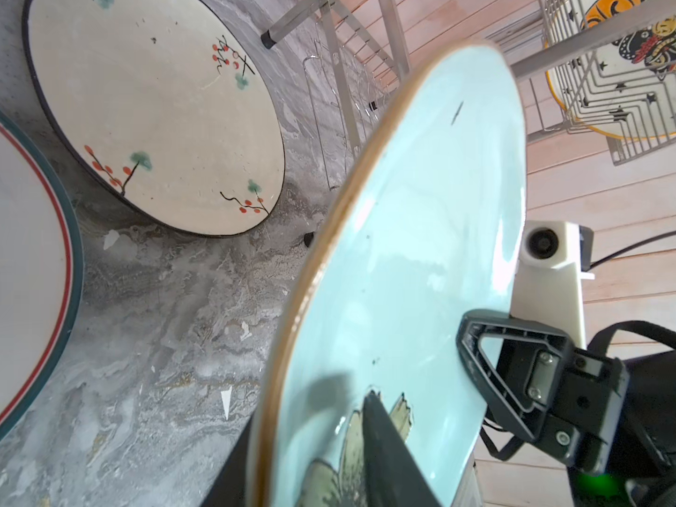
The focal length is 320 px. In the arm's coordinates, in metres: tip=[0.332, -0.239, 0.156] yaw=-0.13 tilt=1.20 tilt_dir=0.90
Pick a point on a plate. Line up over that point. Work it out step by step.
Plate: at (155, 98)
Going straight down, the gripper lands at: (105, 413)
Gap right in the image ≈ -0.025 m, after correcting for the viewing angle (in raw pixels, the point is right of the landing spot)
Gap up in the image ≈ 0.188 m
Image right, in the arm's axes = (cos(yaw), sin(yaw)) = (cos(-0.13), sin(-0.13)) = (0.992, -0.130)
Image up, in the arm's axes = (-sin(yaw), cos(yaw)) = (0.130, 0.992)
Move = gap right * image right + gap up * image up = -0.025 * (0.992, -0.130) + 0.188 * (0.130, 0.992) = (0.000, 0.190) m
New position = tip + move = (0.332, -0.239) + (0.000, 0.190) = (0.332, -0.049) m
Length of the move = sqrt(0.000^2 + 0.190^2) = 0.190 m
Lined up before the move (within 0.02 m)? 0.190 >= 0.02, so no
